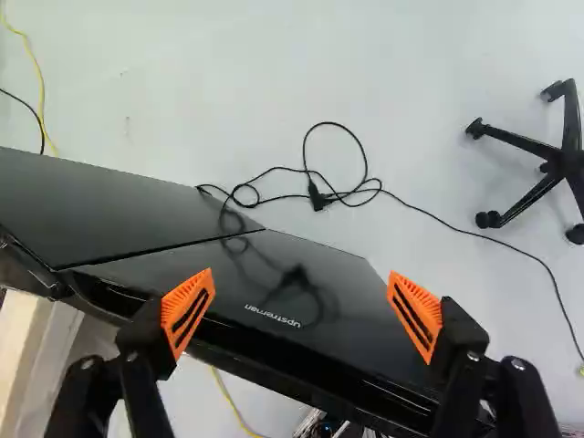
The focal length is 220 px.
[INFO] the spot at (543, 145) or the spot at (186, 228) farther away: the spot at (543, 145)
[INFO] the spot at (420, 314) compared to the spot at (383, 227), nearer: the spot at (420, 314)
[INFO] the spot at (353, 387) camera depth: 20.4 cm
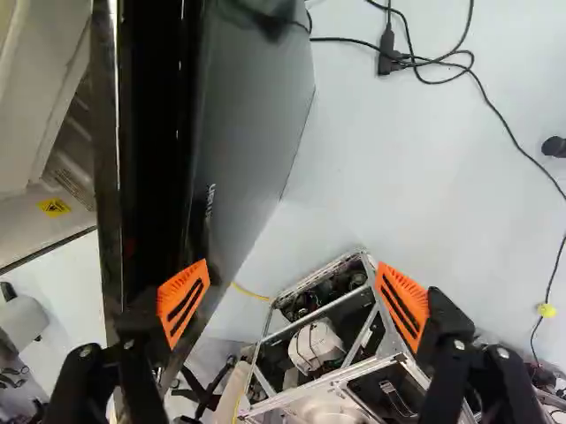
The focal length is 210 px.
[INFO] the spot at (459, 236) or the spot at (254, 321) farther away: the spot at (254, 321)
[INFO] the spot at (355, 17) compared to the spot at (499, 193), nearer: the spot at (355, 17)
[INFO] the spot at (329, 151) camera depth: 84.6 cm
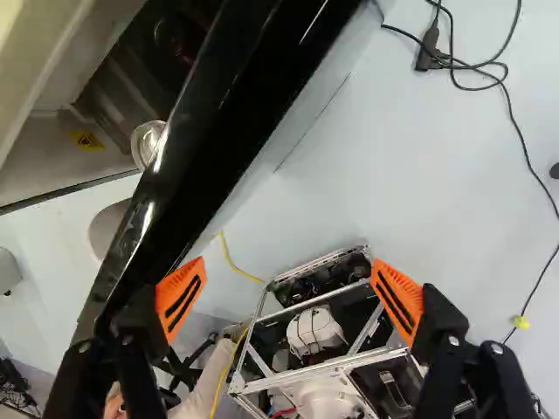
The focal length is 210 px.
[INFO] the spot at (87, 353) or the spot at (106, 17) farther away: the spot at (106, 17)
[INFO] the spot at (60, 394) compared to the spot at (516, 255), nearer: the spot at (60, 394)
[INFO] the spot at (479, 216) camera depth: 88.6 cm
